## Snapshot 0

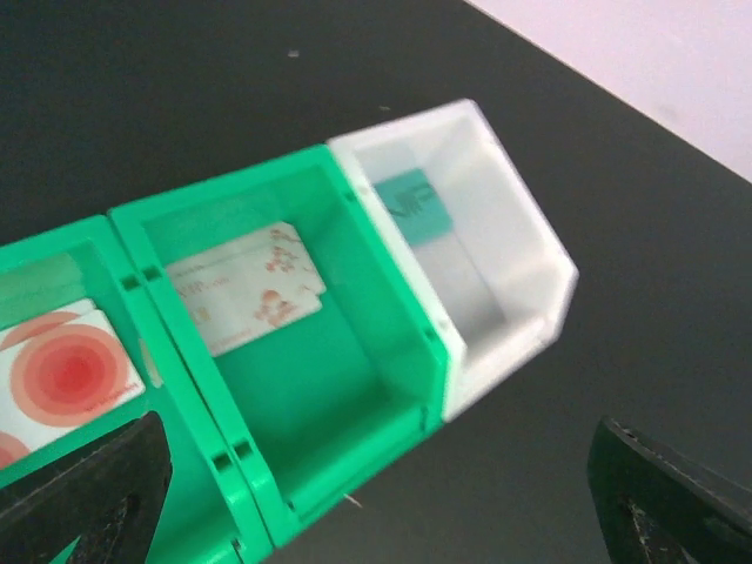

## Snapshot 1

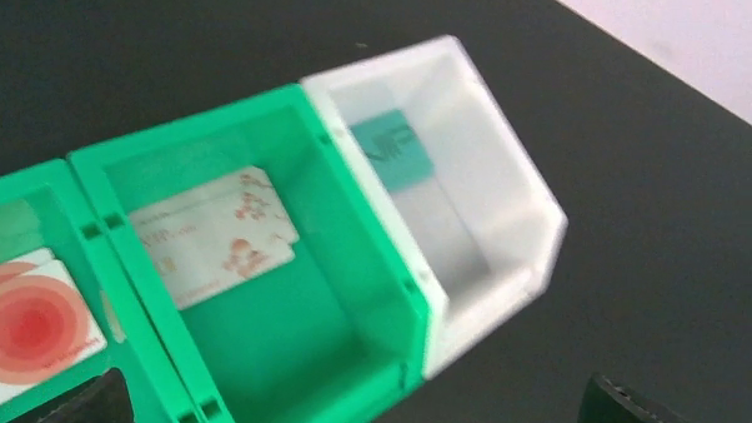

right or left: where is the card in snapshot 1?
left
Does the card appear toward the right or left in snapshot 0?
left
